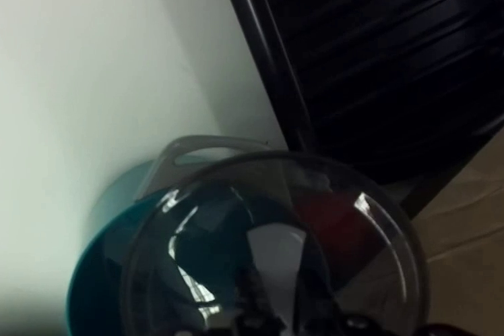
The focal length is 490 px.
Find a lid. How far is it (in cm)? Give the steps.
Position in the image: (278, 215)
Edge pixels: (130, 249), (415, 241)
Size in pixels = sqrt((415 - 130)**2 + (249 - 241)**2) = 285 px
Actual size ~ 10.0 cm
Distance from the camera = focal length * actual size / size in pixels = 490 * 10.0 / 285 = 17.2 cm
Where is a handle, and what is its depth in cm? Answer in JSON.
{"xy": [170, 171], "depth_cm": 19.3}
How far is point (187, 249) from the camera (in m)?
0.178
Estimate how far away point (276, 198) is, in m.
0.174
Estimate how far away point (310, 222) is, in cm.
17.5
